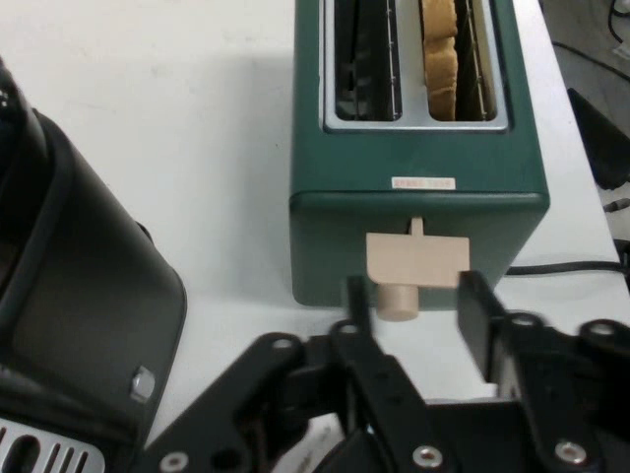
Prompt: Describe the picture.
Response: A black gripper reaches toward the beige lever of a green toaster holding a slice of bread on a white table, with a black appliance to the left.

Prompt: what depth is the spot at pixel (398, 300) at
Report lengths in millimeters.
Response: 360

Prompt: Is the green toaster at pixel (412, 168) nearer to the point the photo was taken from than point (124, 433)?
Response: Yes.

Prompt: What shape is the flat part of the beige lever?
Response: It is roughly rectangular.

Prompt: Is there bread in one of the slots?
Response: Yes, a slice of bread is in the right slot.

